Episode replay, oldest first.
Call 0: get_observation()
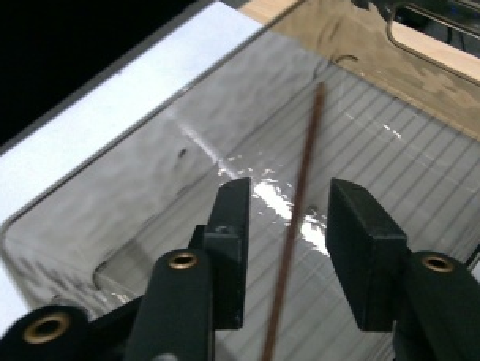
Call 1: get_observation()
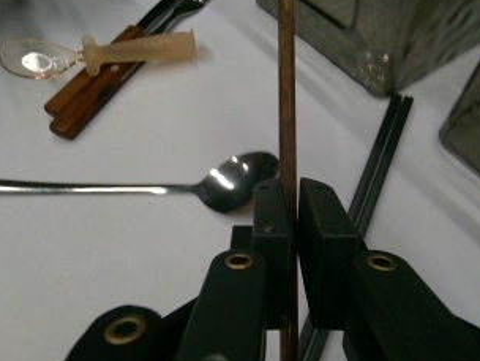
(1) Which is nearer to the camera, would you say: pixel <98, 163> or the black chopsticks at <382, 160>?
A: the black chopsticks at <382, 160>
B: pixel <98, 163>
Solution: A
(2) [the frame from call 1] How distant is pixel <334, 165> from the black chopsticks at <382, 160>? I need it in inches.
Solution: 1.0 inches.
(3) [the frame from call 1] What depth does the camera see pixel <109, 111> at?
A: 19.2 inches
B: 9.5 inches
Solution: B
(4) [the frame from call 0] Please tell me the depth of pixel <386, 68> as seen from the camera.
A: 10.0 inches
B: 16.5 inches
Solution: A
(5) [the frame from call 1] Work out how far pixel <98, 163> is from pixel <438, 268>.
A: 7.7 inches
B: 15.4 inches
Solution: A
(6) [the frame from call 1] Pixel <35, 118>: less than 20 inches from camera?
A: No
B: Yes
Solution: B
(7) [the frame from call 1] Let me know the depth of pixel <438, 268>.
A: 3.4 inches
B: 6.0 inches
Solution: B
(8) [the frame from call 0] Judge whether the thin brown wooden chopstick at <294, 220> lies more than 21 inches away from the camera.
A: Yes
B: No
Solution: B
